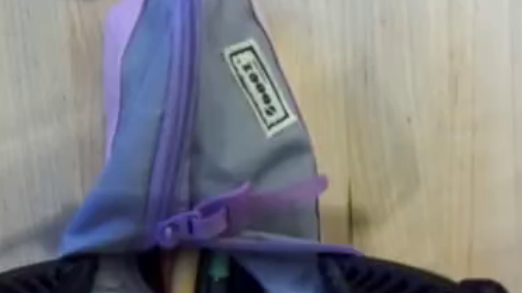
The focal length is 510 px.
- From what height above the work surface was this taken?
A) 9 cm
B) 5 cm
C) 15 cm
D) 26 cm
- D
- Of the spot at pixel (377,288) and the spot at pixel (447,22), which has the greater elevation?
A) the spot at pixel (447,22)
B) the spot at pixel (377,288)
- B
